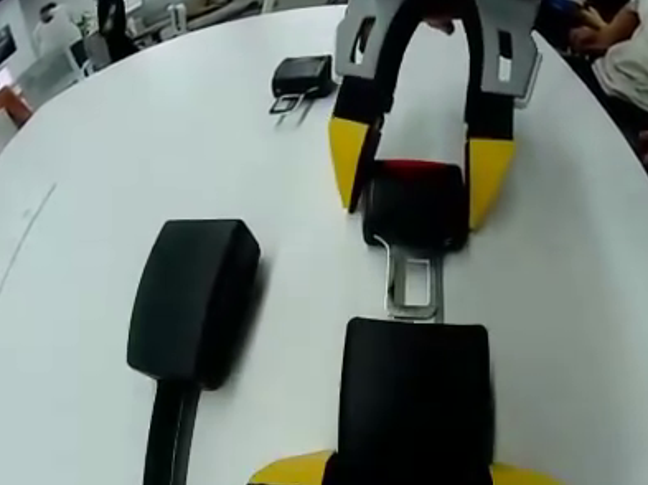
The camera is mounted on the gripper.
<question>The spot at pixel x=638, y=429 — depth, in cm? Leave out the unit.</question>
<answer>9.0</answer>
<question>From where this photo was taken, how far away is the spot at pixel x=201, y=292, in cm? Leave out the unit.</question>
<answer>13.9</answer>
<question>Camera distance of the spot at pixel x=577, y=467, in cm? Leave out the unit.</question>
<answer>8.9</answer>
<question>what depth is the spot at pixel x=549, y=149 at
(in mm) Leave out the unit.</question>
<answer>212</answer>
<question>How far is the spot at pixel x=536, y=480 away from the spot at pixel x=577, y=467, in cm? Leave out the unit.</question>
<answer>4.7</answer>
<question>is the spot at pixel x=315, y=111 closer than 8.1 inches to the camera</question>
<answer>No</answer>
